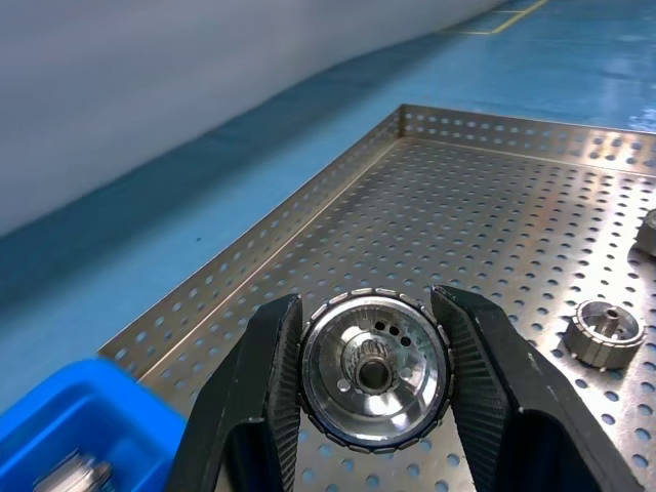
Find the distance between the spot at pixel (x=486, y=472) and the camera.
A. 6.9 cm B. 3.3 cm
A. 6.9 cm
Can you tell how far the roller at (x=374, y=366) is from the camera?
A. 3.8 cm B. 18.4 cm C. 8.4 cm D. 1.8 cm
C. 8.4 cm
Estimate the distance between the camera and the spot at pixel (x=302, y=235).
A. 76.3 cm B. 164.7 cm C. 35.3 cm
C. 35.3 cm
